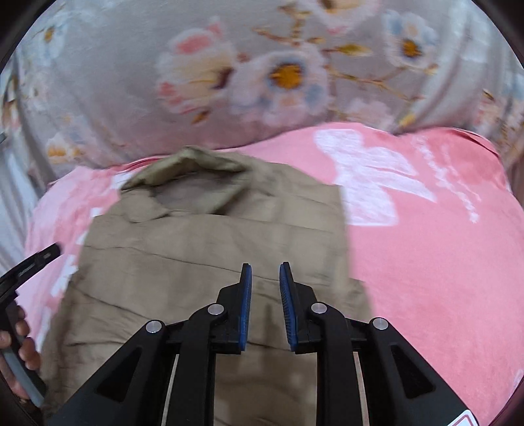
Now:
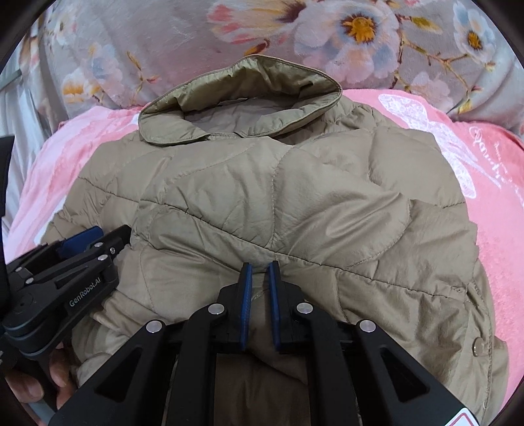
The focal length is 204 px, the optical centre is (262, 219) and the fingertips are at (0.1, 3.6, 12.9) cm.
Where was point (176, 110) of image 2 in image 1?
[144, 185]
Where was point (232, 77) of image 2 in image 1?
[179, 162]
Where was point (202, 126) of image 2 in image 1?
[165, 200]
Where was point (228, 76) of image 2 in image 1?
[176, 162]
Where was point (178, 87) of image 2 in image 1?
[143, 169]
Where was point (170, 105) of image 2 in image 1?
[139, 183]
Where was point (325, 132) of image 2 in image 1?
[249, 199]
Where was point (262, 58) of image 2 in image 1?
[195, 150]
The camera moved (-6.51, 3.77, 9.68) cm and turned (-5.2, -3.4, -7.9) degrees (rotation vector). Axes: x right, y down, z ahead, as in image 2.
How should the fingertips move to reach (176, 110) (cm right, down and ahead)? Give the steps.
Same point in image 1: (144, 185)
Lens distortion: too large to triangulate
Estimated depth ≈ 24.6 cm
Right of the camera ≈ -12.4 cm
Down from the camera ≈ -15.8 cm
Offset = (right, down, depth) - fingertips = (-12.4, -15.8, 24.6) - (0.1, 3.6, 12.9) = (-12.5, -19.4, 11.7) cm
Between the fingers? no
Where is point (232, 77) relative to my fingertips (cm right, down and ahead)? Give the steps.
Same point in image 1: (179, 162)
Lens distortion: too large to triangulate
Estimated depth ≈ 20.3 cm
Right of the camera ≈ -3.6 cm
Down from the camera ≈ -17.3 cm
Offset = (right, down, depth) - fingertips = (-3.6, -17.3, 20.3) - (0.1, 3.6, 12.9) = (-3.7, -20.9, 7.4) cm
Between the fingers? no
